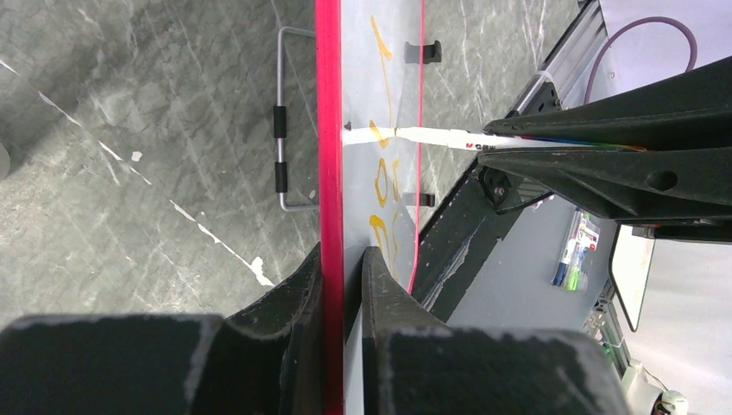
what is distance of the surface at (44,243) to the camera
23.6 cm

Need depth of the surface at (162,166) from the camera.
26.9 cm

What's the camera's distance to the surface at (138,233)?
26.6 cm

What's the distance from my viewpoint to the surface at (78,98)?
23.5 cm

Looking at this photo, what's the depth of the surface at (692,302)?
91.0 cm

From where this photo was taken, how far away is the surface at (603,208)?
19.6 cm

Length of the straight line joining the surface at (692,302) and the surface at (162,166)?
118.0 cm

